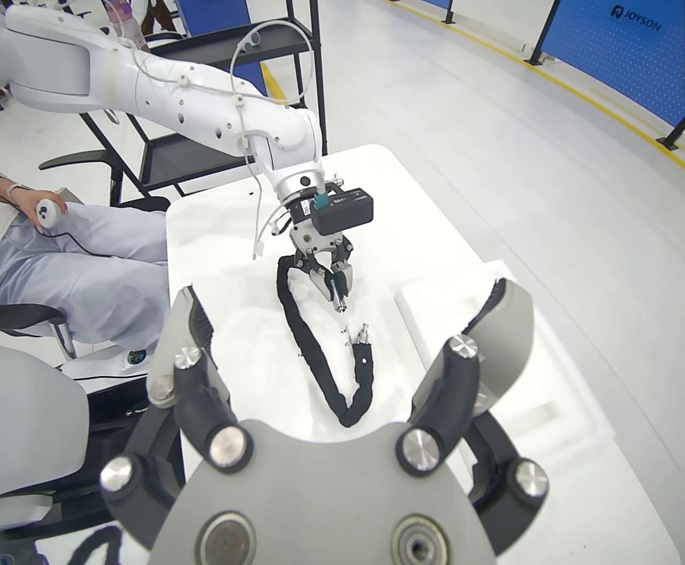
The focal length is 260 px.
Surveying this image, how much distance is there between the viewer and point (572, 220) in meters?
1.31

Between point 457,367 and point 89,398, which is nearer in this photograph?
point 457,367

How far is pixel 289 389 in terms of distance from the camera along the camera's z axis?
1.328 ft

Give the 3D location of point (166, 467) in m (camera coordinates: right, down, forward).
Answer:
(-0.047, 0.056, 0.069)

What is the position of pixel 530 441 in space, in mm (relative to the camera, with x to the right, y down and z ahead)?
(264, 230, 321)

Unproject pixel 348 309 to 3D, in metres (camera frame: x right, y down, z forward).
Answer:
(0.025, 0.070, 0.468)

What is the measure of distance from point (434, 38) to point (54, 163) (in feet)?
12.05

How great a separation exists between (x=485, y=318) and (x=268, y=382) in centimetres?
39.9

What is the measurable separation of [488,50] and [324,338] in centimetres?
366.9

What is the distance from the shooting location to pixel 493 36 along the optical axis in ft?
8.95

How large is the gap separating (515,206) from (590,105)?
5.421ft

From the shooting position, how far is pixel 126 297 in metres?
0.60

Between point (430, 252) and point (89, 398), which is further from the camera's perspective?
point (89, 398)

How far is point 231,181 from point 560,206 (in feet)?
6.24

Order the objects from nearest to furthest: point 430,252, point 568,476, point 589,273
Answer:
point 568,476 → point 430,252 → point 589,273

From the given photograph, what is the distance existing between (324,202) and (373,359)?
276mm

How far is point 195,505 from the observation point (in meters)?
0.05

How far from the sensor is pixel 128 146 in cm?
189.4

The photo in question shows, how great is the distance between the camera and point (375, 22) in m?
3.12

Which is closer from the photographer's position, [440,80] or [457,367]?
[457,367]

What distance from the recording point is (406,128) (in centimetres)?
180.8

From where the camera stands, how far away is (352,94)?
82.54 inches

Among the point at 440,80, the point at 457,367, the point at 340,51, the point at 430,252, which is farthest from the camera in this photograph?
the point at 340,51
